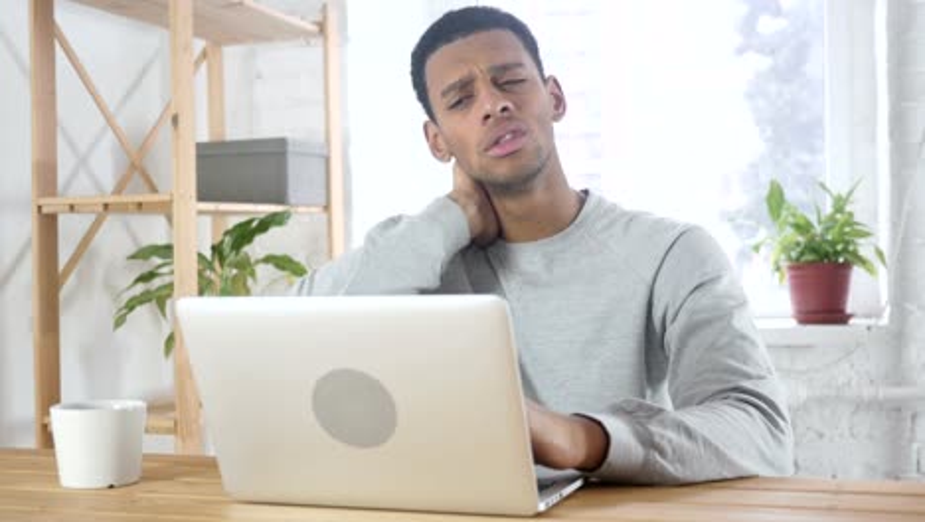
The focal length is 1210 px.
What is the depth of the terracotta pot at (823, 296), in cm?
259.6
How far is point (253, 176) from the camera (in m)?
2.64
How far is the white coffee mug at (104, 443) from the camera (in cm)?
127.4
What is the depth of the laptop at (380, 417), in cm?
106.5
